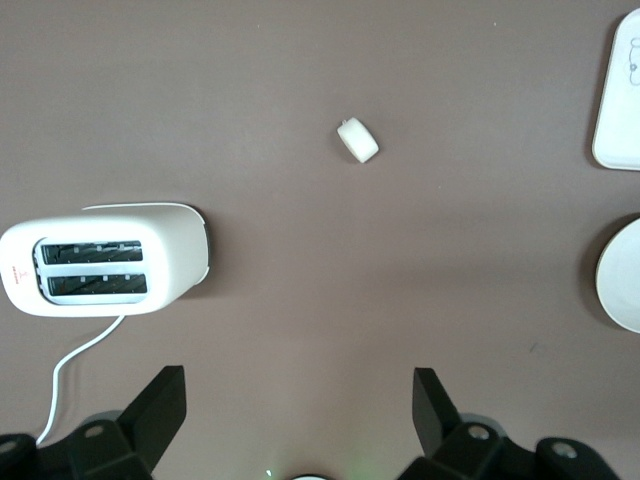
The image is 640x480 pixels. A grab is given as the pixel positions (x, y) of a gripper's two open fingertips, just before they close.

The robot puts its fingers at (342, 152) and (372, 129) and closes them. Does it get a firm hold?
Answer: Yes

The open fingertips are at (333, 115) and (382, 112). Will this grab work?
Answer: No

